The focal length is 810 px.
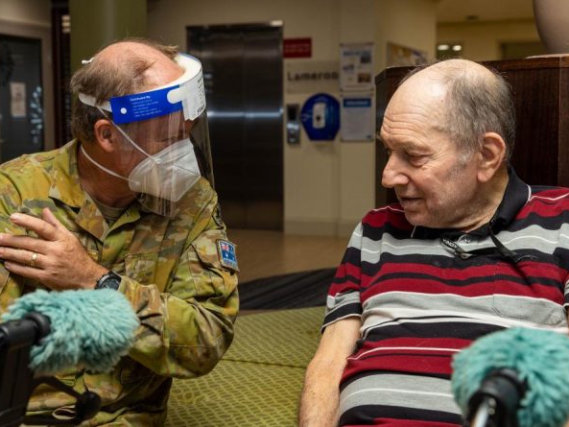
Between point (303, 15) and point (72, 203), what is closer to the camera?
point (72, 203)

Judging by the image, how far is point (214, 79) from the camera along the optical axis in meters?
9.38

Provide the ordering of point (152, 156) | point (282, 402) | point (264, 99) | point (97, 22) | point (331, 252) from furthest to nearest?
point (264, 99) > point (331, 252) > point (97, 22) > point (282, 402) > point (152, 156)

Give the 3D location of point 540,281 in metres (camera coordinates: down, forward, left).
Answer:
(0.14, 1.62, -0.51)

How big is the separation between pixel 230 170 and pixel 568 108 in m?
7.56

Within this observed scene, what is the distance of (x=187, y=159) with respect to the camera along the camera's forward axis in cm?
175

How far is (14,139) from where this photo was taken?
10.2m

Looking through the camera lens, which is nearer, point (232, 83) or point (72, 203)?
point (72, 203)

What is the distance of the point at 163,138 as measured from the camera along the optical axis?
5.55ft

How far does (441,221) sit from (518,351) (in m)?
0.94

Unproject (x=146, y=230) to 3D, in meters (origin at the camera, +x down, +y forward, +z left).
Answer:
(0.04, 1.78, 0.31)

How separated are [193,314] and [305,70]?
25.1 feet

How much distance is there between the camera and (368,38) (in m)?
8.70

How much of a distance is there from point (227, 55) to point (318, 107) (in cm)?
127

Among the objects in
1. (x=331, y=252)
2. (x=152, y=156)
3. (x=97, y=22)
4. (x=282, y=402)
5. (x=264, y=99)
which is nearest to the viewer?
(x=152, y=156)

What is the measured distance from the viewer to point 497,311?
1.62 m

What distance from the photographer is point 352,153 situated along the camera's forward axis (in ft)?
29.5

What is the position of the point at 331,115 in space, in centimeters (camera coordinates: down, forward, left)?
(-109, 901, -52)

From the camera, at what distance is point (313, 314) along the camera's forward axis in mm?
3905

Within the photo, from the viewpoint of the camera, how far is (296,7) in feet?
29.6

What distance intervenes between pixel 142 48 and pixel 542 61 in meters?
1.12

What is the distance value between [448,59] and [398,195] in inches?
12.4

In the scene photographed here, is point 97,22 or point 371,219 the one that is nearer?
point 371,219
